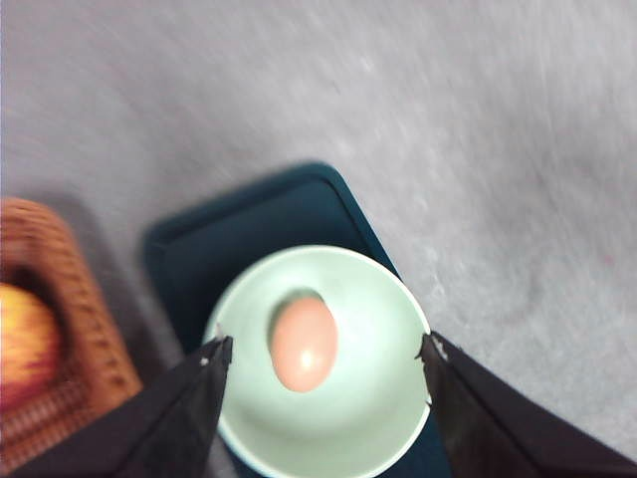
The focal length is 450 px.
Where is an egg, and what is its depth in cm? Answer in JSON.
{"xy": [304, 343], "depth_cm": 29.6}
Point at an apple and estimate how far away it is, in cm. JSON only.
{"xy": [32, 341], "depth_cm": 24.5}
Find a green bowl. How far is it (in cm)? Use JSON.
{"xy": [348, 428], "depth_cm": 29.8}
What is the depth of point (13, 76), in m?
0.36
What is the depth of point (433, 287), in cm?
35.8
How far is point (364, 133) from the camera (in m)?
0.39
